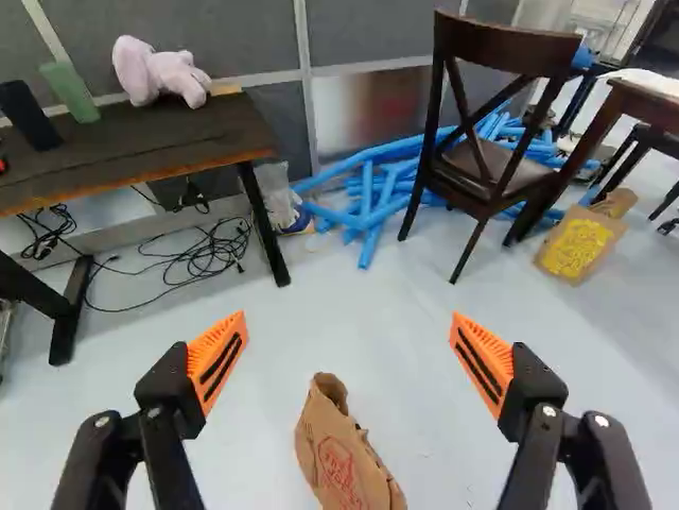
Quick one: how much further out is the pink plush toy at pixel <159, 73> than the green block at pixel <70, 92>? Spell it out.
Twelve centimetres.

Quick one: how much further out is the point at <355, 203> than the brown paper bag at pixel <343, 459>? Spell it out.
Ninety centimetres.

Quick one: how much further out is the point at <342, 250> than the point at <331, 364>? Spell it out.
Thirty-eight centimetres.

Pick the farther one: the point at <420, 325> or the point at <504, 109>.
The point at <504, 109>.

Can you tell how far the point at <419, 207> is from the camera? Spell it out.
One hundred fifty-seven centimetres.

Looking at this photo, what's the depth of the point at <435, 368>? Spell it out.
Ninety-five centimetres.

